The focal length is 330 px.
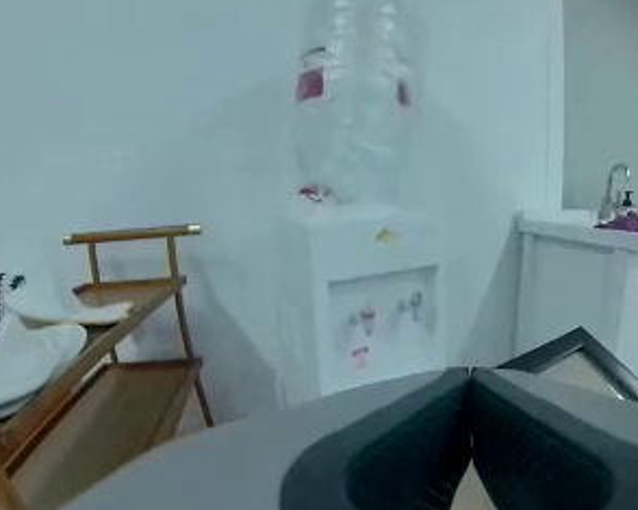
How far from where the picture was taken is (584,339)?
0.18 metres

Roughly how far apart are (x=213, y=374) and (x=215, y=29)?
3.356 feet

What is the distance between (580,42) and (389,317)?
5.202 feet

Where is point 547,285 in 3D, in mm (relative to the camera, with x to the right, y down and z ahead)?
(773, 135, 952)

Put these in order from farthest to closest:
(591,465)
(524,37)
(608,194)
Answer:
(608,194) → (524,37) → (591,465)

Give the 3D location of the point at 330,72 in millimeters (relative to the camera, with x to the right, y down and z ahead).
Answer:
(2, -349, 598)

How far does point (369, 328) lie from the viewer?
640mm

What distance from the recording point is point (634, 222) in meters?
0.63

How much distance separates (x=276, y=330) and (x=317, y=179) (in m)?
0.58

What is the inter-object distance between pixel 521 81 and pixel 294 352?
119.3 centimetres

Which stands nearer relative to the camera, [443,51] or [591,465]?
[591,465]

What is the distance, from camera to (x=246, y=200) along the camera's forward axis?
1001 mm

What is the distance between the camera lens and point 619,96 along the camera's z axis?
1075 mm

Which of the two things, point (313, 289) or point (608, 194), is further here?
point (608, 194)

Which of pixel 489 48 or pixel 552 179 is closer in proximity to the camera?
pixel 489 48

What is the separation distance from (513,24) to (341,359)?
4.253ft

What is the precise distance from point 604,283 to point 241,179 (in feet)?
3.64

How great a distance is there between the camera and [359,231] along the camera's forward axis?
592 mm

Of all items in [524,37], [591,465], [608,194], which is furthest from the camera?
[608,194]

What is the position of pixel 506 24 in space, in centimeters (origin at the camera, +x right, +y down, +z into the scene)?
(64.0, -88.8, 90.8)

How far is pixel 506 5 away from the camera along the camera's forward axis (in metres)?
0.89

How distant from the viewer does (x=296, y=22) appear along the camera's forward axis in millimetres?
901

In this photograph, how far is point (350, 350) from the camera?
65.9 cm
